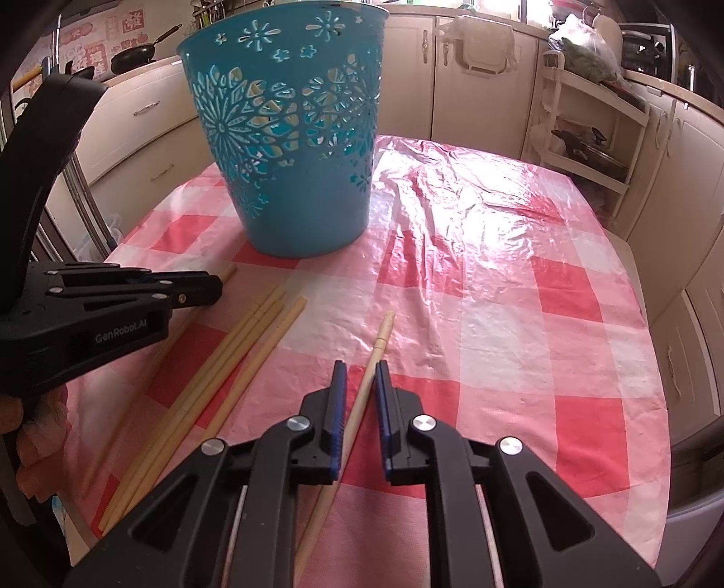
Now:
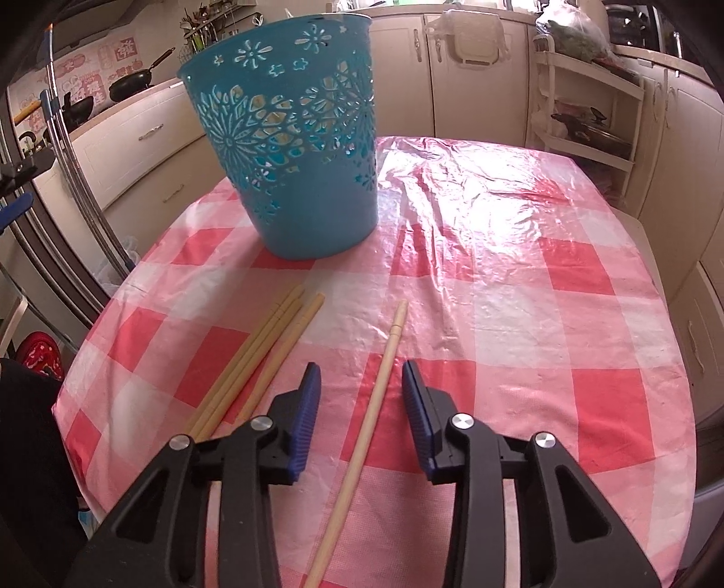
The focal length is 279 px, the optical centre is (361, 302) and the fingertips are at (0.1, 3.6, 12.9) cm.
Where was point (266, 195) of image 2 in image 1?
[254, 188]
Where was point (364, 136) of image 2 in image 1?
[365, 135]
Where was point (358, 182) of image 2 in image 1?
[353, 182]
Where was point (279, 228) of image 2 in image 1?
[265, 223]
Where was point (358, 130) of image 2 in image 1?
[359, 128]
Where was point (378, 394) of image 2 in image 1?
[358, 408]
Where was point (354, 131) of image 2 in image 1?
[355, 129]
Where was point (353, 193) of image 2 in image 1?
[346, 193]
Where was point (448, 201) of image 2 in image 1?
[442, 209]
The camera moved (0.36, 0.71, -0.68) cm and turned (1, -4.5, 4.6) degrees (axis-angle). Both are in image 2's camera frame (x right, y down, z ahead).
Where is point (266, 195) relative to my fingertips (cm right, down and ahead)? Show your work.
Same point in image 1: (254, 188)
Lens distortion: too large to triangulate
Depth by eye ≈ 15.4 cm
Right of the camera ≈ -5.8 cm
Down from the camera ≈ -6.5 cm
Offset = (right, down, depth) − fingertips = (-5.8, -6.5, 15.4) − (0.1, 3.6, 12.9) = (-5.9, -10.1, 2.5) cm
Is that point where the fingertips would close? no
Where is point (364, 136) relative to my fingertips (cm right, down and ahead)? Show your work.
Same point in image 1: (365, 135)
Lens distortion: too large to triangulate
Depth by eye ≈ 15.0 cm
Right of the camera ≈ 0.2 cm
Down from the camera ≈ -10.2 cm
Offset = (right, down, depth) − fingertips = (0.2, -10.2, 15.0) − (0.1, 3.6, 12.9) = (0.1, -13.8, 2.1) cm
Is that point where the fingertips would close? no
